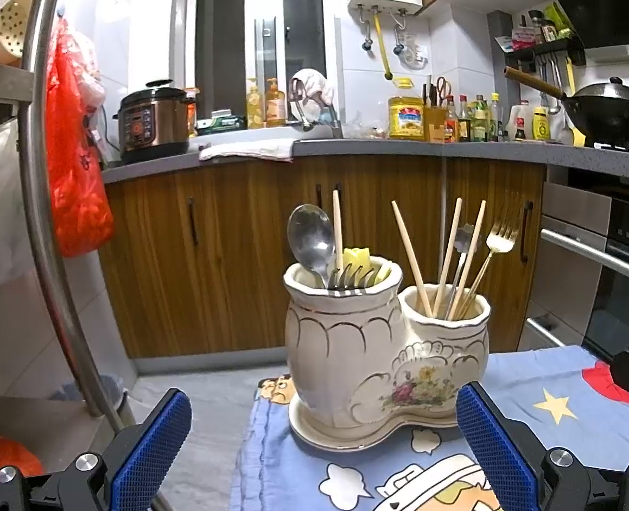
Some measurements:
<question>How far into the scene is point (341,74), counting from the camera?</question>
<answer>It's about 148.5 centimetres away.</answer>
<question>How far into the scene is point (298,141), counting from the camera?</question>
<answer>It's about 98.4 centimetres away.</answer>
<question>How far into the scene is point (78,283), counting from the camera?</question>
<answer>It's about 84.5 centimetres away.</answer>
<question>How far into the scene is point (330,62), counting from the camera?</question>
<answer>It's about 157.9 centimetres away.</answer>
<question>How far into the scene is point (501,324), counting from the camera?</question>
<answer>It's about 81.3 centimetres away.</answer>
<question>How far into the scene is point (453,136), counting from the camera?</question>
<answer>It's about 128.8 centimetres away.</answer>
<question>What's the range from the camera to point (483,407)?</question>
<answer>I'd say 8.5 centimetres.</answer>
<question>Kindly provide the distance between point (78,283) and point (330,62).</question>
<answer>Just about 154.8 centimetres.</answer>
